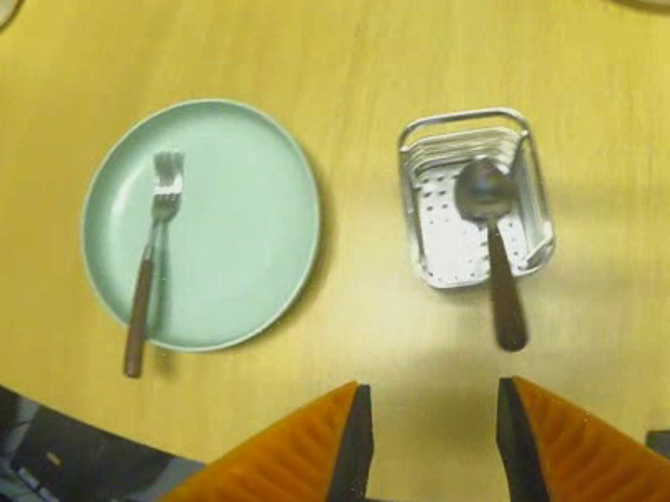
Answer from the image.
| camera depth of the spot at (376, 180) | 40.7 centimeters |
| the spot at (443, 218) to the spot at (224, 389) straight line | 22.6 centimeters |
| farther from lens, the spot at (443, 218) or the spot at (134, 134) | the spot at (134, 134) |
| depth reading for the spot at (224, 389) | 40.7 centimeters |
